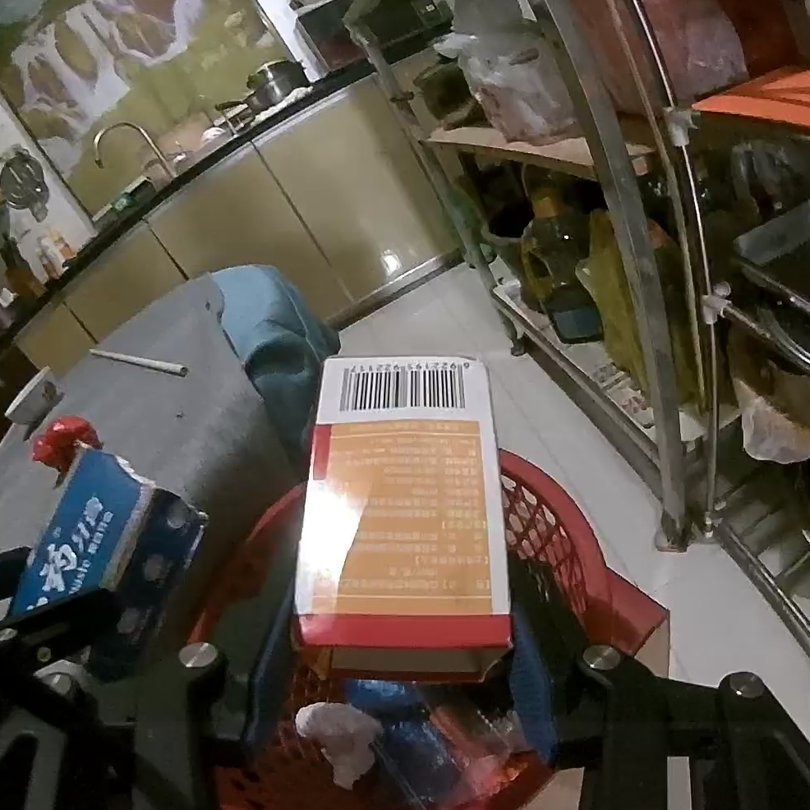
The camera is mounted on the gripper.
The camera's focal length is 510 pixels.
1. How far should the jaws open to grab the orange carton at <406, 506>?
4.4cm
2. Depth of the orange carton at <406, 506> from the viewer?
11.0cm
